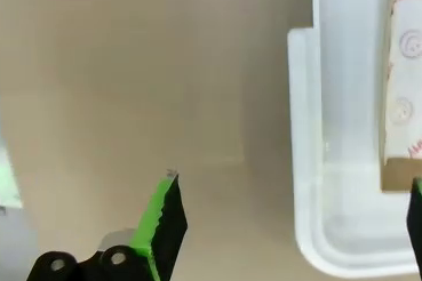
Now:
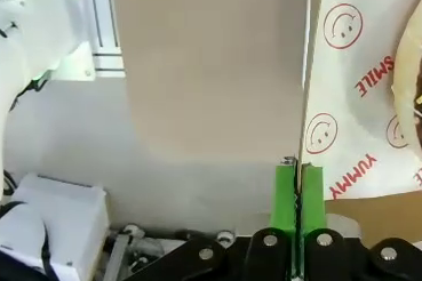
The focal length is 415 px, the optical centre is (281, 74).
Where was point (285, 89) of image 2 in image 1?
[269, 242]
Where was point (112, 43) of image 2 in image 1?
hidden
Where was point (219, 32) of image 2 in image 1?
[146, 150]
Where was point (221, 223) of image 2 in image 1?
out of view
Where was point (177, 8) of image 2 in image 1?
[78, 110]
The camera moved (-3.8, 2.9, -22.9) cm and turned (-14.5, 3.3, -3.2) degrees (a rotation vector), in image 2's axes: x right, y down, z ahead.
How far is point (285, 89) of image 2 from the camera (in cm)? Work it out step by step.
Same point in image 1: (269, 242)
Lens distortion: too large to triangulate
Depth by eye ~ 55.8 cm
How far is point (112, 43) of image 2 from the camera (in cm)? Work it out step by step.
Same point in image 1: hidden, so can't triangulate
Depth by eye ~ 67.4 cm
